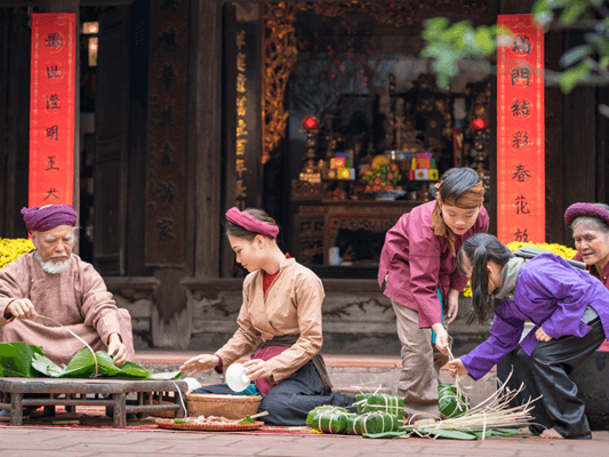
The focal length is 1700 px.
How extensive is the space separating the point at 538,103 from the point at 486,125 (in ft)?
31.6

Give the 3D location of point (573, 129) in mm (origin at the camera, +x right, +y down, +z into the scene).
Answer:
(2419, -890, 15338)

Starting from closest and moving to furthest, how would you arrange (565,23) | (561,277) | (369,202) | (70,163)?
(565,23)
(561,277)
(70,163)
(369,202)

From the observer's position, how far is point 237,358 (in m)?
8.91

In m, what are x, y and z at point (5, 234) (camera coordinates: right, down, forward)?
(-2.93, 0.06, 16.68)

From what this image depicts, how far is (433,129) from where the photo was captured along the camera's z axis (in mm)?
23502

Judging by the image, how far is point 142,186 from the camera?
16.1 metres

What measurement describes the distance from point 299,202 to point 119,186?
5.75 meters

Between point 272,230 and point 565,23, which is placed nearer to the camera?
point 565,23

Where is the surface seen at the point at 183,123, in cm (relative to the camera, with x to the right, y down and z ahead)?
(-111, -96, 1557)

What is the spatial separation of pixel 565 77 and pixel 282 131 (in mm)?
18136

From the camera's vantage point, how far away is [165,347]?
50.1ft

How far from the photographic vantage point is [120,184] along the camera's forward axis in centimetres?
1628

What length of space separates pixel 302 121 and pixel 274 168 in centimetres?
184

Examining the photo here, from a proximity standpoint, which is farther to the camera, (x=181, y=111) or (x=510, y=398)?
(x=181, y=111)

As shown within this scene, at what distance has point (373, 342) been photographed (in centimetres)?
1511

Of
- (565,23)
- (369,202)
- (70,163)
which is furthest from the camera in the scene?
(369,202)

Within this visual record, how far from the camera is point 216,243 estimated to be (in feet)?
51.2

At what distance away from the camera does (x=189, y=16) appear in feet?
51.2

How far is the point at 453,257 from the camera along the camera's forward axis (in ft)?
29.5

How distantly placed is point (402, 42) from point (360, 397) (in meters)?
14.9

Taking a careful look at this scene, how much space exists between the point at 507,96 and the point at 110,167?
192 inches

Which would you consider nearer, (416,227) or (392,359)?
(416,227)
